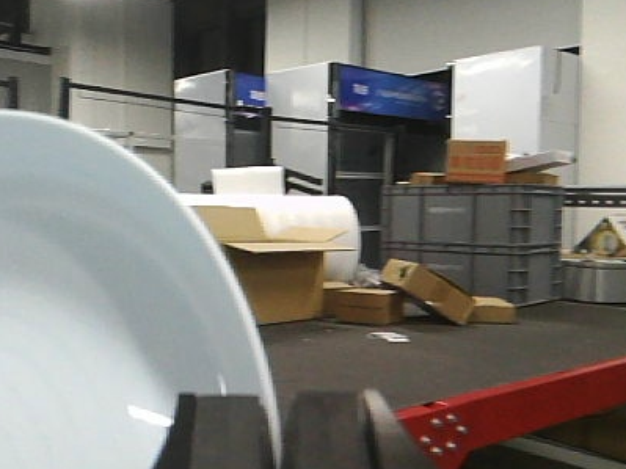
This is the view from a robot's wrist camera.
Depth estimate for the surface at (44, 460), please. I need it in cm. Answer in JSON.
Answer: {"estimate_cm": 15.3}
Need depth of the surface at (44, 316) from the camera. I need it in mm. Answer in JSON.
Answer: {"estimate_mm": 157}
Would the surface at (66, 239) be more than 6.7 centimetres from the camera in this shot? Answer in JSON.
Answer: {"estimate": true}
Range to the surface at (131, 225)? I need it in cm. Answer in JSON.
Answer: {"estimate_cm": 15.5}
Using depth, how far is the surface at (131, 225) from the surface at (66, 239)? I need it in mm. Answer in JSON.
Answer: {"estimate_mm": 15}
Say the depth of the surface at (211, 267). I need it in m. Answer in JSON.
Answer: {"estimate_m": 0.146}
